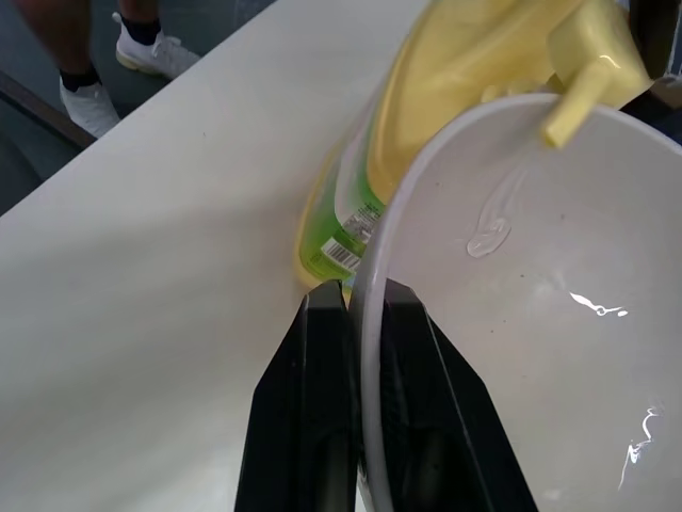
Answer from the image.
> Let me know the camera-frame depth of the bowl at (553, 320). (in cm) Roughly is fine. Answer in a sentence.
The range from the camera to the bowl at (553, 320) is 14 cm.
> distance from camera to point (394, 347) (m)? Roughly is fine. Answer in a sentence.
Point (394, 347) lies at roughly 0.07 m from the camera.
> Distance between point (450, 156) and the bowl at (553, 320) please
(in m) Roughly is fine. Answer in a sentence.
The estimated distance from the bowl at (553, 320) to point (450, 156) is 0.08 m.
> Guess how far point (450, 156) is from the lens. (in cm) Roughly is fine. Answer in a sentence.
Along the camera's viewing axis, point (450, 156) is 10 cm out.
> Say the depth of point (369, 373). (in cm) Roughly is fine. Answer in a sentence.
Relative to the camera, point (369, 373) sits at a depth of 7 cm.
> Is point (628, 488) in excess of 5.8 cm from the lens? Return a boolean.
True
